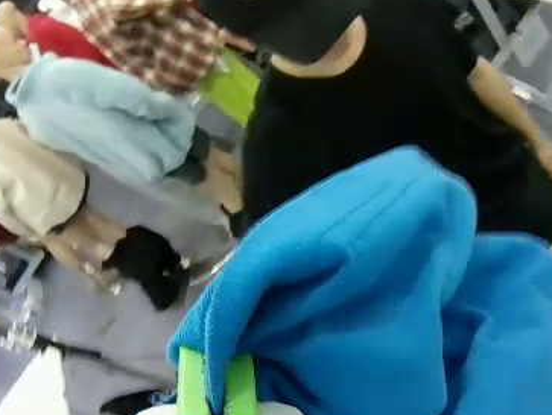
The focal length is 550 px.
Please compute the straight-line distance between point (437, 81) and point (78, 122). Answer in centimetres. around 132.9 centimetres
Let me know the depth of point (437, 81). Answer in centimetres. around 88.5 centimetres
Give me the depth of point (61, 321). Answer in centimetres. around 407.8 centimetres
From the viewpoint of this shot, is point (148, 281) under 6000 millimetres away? yes
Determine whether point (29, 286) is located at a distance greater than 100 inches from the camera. yes
